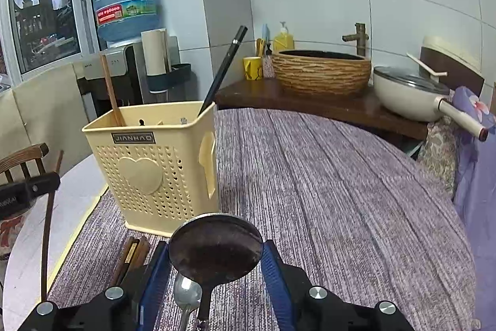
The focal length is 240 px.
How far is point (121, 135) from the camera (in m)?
0.225
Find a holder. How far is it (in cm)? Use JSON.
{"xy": [155, 175], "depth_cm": 24.4}
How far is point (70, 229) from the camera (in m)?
0.331
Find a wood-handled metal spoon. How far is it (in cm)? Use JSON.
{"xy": [215, 246], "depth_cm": 11.6}
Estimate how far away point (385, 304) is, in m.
0.062
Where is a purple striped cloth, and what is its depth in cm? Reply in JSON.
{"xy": [333, 206], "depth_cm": 31.3}
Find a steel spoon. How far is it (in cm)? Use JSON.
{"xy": [187, 293], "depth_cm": 22.1}
